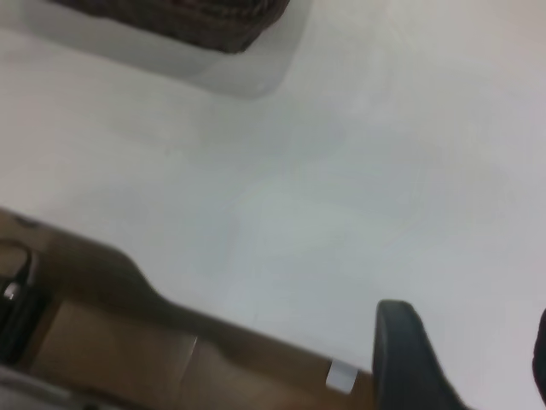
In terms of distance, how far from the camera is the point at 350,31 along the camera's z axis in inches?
18.48

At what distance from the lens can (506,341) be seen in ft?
1.307

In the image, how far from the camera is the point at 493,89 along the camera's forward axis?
1.502ft

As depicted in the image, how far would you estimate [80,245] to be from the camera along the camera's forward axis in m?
0.420

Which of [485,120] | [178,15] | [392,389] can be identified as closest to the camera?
[392,389]

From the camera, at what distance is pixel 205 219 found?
41.7 centimetres

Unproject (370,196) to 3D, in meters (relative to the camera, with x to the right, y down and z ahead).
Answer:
(0.084, -0.011, 0.427)

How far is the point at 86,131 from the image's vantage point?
435 mm

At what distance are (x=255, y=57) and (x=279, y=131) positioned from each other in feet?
0.241

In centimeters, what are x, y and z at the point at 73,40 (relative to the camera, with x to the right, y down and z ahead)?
(-17.0, -14.8, 45.8)

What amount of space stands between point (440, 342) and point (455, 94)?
212mm

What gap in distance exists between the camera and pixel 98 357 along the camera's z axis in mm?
1096

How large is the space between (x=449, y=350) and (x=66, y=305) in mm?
920

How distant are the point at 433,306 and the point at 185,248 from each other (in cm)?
19.8

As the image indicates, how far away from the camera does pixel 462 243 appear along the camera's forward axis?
419 millimetres

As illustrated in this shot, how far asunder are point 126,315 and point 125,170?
74.9cm

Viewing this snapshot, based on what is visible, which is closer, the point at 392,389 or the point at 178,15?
the point at 392,389

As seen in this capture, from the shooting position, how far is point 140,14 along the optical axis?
1.338 feet

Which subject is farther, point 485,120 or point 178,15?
point 485,120

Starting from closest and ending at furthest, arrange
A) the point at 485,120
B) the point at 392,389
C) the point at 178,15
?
the point at 392,389
the point at 178,15
the point at 485,120

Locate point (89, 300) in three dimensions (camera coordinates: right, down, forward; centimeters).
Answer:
(-38.2, 19.3, 111.3)

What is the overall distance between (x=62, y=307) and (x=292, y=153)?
856 mm
